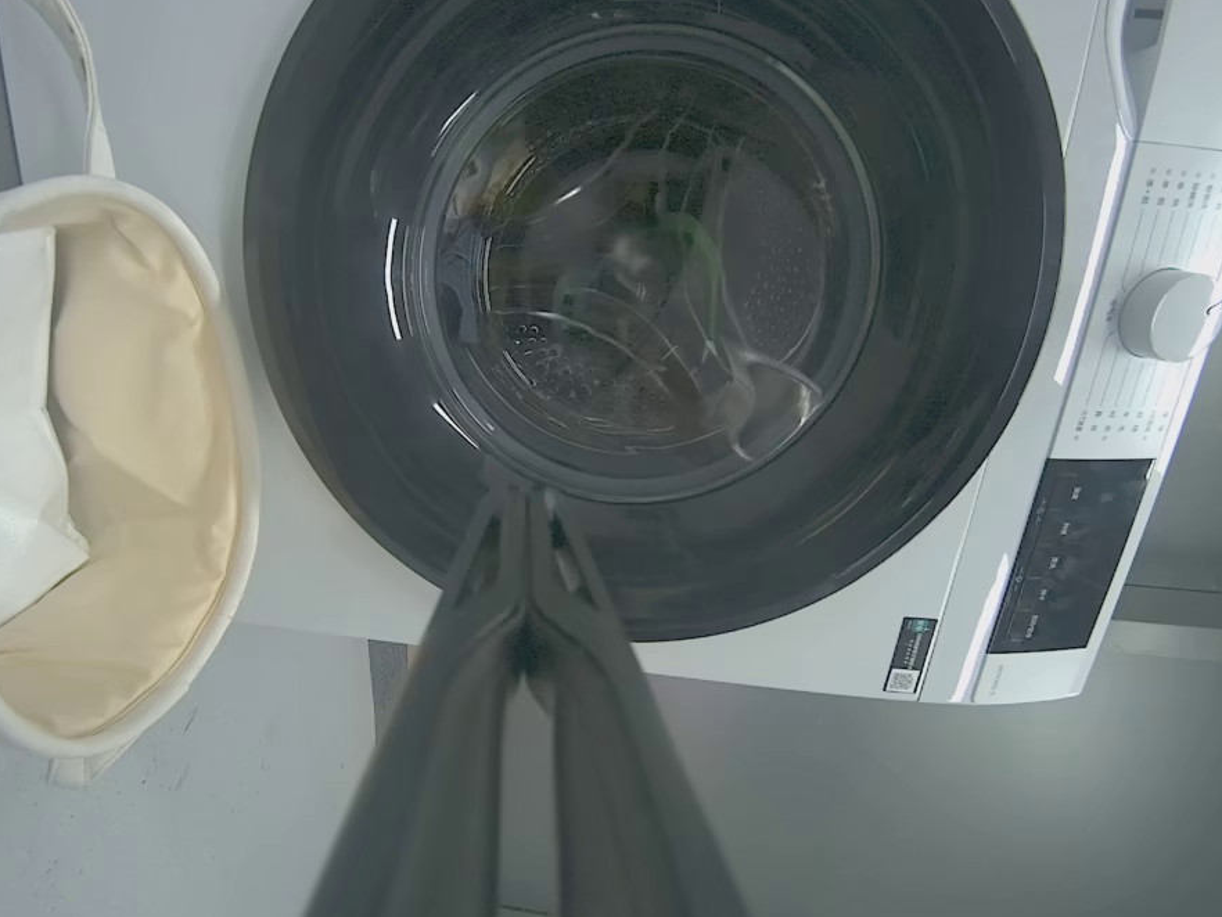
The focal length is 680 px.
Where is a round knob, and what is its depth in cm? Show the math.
Pixel: (1163, 316)
Endpoints: (1171, 269), (1171, 360)
Apparent span = 360 - 269 = 91 px
Physical span ≈ 5.5 cm
Distance = focal length * physical span / apparent span = 680 * 5.5 / 91 = 41.1 cm
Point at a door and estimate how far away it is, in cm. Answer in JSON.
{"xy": [962, 226], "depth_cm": 39.1}
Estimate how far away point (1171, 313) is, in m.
0.394
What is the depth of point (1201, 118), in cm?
37.2
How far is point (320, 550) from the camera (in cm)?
51.8
